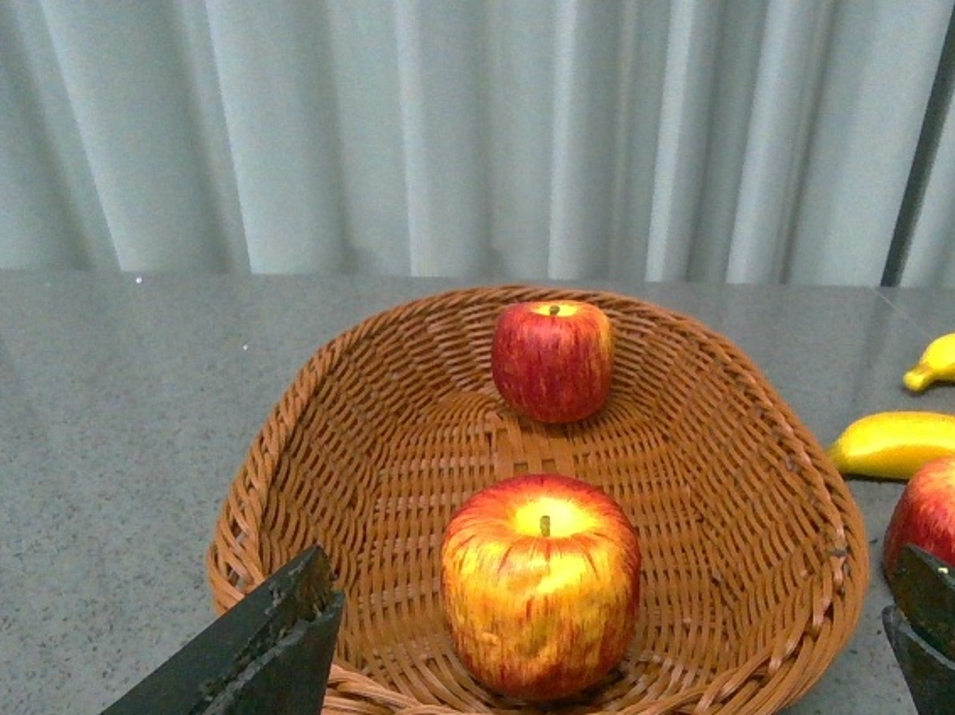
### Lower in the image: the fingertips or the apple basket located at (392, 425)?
The fingertips

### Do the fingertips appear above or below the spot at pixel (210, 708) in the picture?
Above

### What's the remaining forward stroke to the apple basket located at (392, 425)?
25.9 cm

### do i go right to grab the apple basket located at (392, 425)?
No

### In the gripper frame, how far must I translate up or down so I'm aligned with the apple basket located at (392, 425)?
Down by 13.2 cm

